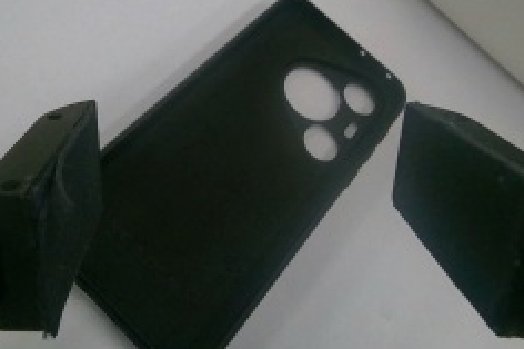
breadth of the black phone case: 8.2 cm
